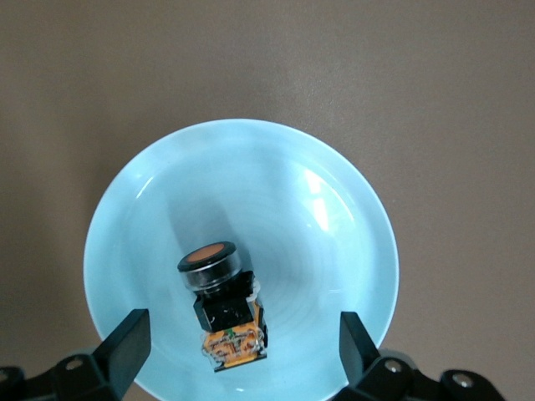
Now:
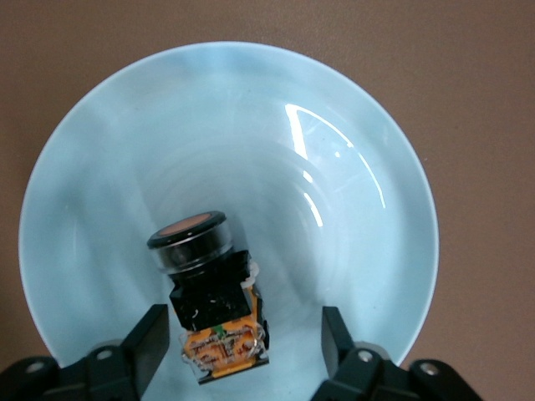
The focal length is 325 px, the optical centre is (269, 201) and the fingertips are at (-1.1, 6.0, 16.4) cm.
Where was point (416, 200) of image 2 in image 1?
[382, 234]
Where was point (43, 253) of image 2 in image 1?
[99, 269]
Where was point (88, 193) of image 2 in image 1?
[132, 225]
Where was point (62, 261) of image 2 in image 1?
[112, 274]
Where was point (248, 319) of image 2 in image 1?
[251, 324]
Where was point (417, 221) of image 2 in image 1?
[383, 250]
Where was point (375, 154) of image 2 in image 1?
[352, 198]
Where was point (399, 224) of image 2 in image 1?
[370, 251]
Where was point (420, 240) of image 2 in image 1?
[386, 264]
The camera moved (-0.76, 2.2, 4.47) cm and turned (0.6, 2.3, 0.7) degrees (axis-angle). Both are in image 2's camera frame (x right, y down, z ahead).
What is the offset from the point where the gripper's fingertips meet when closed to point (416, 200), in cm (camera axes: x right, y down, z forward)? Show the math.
Match in image 1: (382, 234)
Lens distortion: small
Corrected for the turn = (382, 234) rotated by (-0.6, -2.3, -0.7) degrees = (368, 236)
Disparity in x = 368 - 416 = -48 px
Pixels from centre = 368 - 269 = 99 px
Depth = (focal length · move right - pixels from centre · move ahead) / disparity = (325 · (-0.76) - 99 · 4.47) / (-48) = (-247 - 442.53) / (-48) = -689.53 / (-48) = 14.4 cm
Right of the camera = (x - centre x) · depth / focal length = (416 - 269) · 14.4 / 325 = 6.5 cm
Down from the camera = (y - centre y) · depth / focal length = (200 - 201) · 14.4 / 325 = 0.0 cm
Offset = (right, down, depth) - fingertips = (6.5, 0.0, 14.4) - (-1.1, 6.0, 16.4) = (7.6, -6.0, -2.0) cm
Would the fingertips close on that exact spot? no
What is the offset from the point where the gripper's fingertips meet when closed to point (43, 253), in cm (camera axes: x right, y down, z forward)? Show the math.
Match in image 1: (99, 269)
Lens distortion: small
Corrected for the turn = (99, 269) rotated by (-0.6, -2.3, -0.7) degrees = (82, 276)
Disparity in x = 82 - 43 = 39 px
Pixels from centre = 82 - 269 = -187 px
Depth = (focal length · move right - pixels from centre · move ahead) / disparity = (325 · (-0.76) - (-187) · 4.47) / 39 = (-247 - (-835.89)) / 39 = 588.89 / 39 = 15.1 cm
Right of the camera ≈ -10.7 cm
Down from the camera ≈ 2.4 cm
Offset = (right, down, depth) - fingertips = (-10.7, 2.4, 15.1) - (-1.1, 6.0, 16.4) = (-9.6, -3.6, -1.3) cm
Would the fingertips close on that exact spot? no
